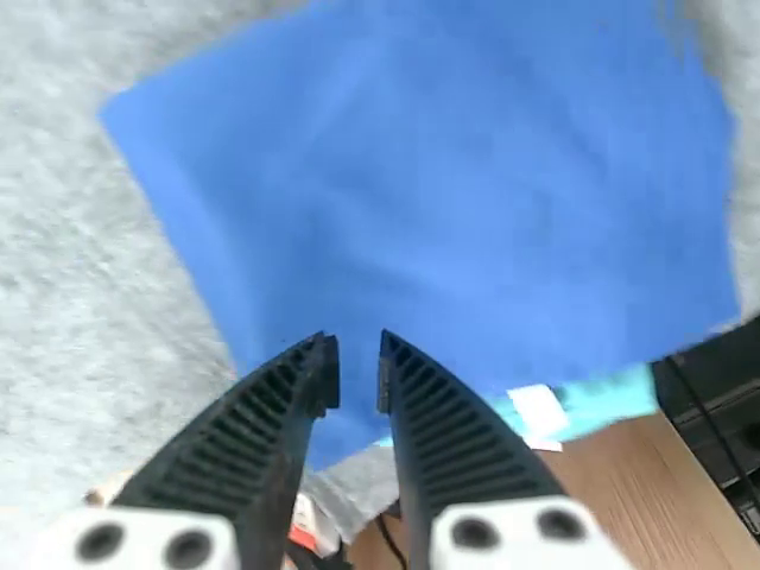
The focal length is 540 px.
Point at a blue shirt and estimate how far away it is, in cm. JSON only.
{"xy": [451, 202], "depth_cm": 20.6}
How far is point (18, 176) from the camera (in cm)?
21.4
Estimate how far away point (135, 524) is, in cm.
7.4
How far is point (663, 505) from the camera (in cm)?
31.9
